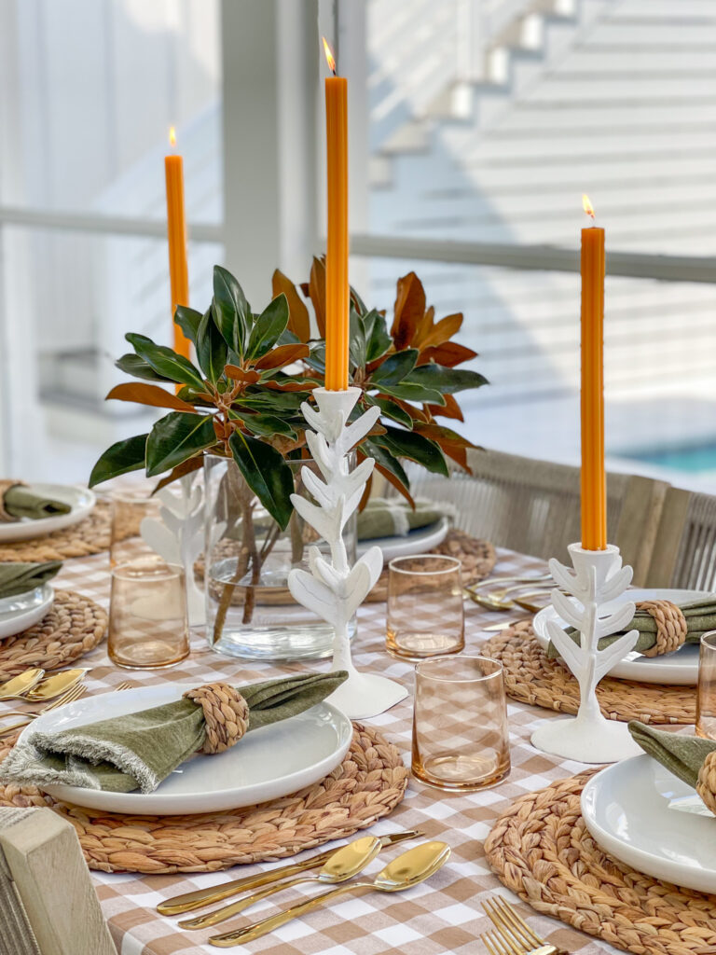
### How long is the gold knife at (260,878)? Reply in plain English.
Estimated 0.20 metres.

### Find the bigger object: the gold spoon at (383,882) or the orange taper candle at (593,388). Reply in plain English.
Larger one: the orange taper candle.

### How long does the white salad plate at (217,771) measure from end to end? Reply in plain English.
That's around 0.27 metres.

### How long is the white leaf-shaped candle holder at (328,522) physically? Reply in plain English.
It's 0.30 metres long.

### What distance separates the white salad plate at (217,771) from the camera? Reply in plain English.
Around 1.62 metres.

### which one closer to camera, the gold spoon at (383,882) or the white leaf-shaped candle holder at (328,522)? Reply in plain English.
The gold spoon, it seems.

